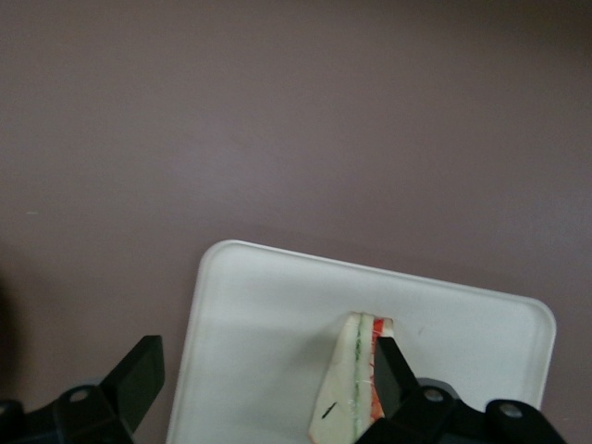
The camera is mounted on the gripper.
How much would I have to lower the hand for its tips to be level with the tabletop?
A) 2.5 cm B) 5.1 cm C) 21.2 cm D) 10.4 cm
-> C
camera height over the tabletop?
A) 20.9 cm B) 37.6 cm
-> B
